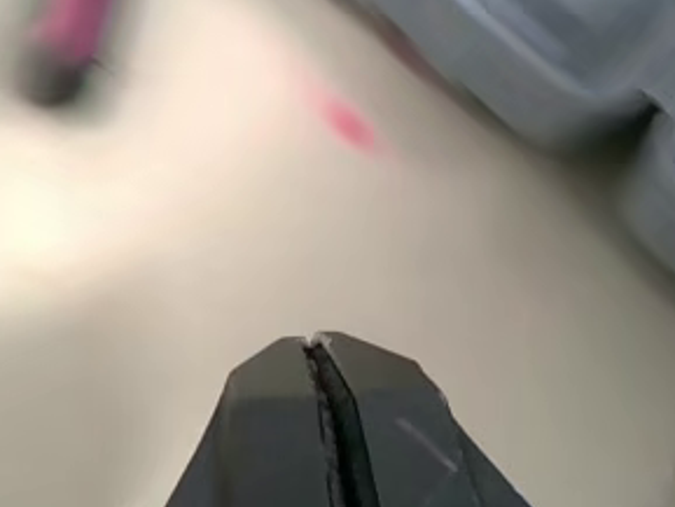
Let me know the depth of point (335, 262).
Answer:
About 6.4 in.
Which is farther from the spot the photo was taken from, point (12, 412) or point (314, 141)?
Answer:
Point (314, 141).
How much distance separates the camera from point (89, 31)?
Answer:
About 6.4 in.
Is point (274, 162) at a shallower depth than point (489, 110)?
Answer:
Yes.
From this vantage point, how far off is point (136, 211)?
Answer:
About 6.1 in.
